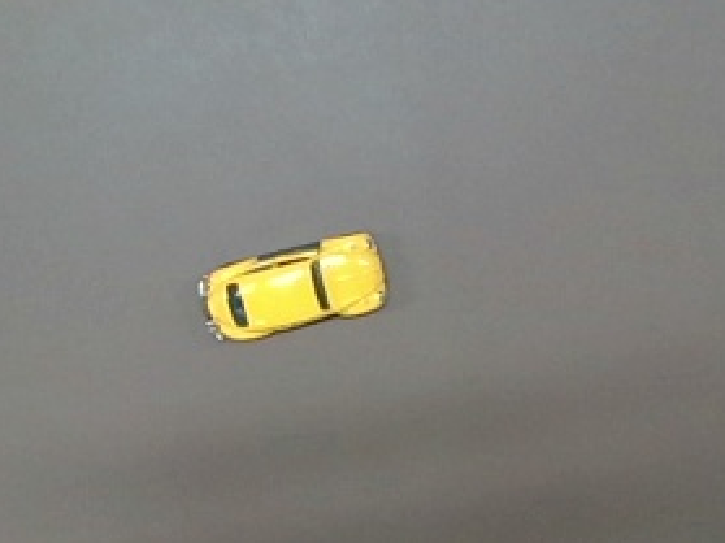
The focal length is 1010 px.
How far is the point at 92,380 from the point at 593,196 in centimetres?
32.6

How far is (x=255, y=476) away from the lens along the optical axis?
62.8 centimetres

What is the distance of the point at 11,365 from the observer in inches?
24.29

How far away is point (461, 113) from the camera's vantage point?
60.6cm

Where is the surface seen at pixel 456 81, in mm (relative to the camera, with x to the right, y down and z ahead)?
(55, -109, 604)

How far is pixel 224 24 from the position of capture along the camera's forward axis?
598 mm

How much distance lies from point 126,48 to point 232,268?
140 mm

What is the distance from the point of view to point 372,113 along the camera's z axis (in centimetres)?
60.5

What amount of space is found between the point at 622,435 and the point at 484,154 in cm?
19.6

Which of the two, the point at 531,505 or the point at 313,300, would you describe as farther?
the point at 531,505

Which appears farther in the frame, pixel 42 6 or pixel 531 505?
pixel 531 505

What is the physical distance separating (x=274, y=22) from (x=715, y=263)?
11.86 inches

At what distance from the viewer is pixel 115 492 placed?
24.68 inches

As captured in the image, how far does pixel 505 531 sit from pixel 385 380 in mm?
126

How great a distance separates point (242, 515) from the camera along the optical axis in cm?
63.0

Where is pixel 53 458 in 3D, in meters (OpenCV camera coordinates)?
(-0.194, 0.118, 0.624)

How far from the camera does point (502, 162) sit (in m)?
0.61

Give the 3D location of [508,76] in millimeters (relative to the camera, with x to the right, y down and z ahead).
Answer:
(85, -112, 604)

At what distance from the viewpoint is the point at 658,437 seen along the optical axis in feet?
2.07

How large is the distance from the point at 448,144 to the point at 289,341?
0.499 feet
